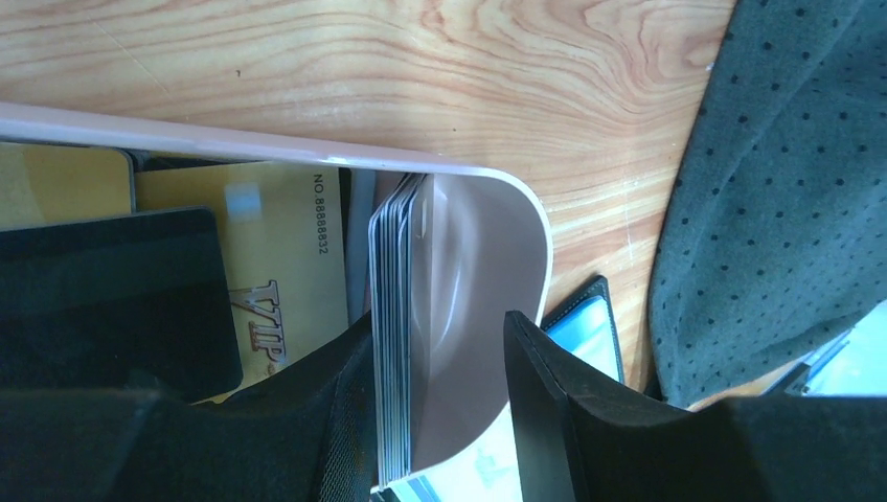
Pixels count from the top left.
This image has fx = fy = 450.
Tell me the gap between the fingertips and the gold card @ column 272, row 201. [m]
Something like 0.064 m.
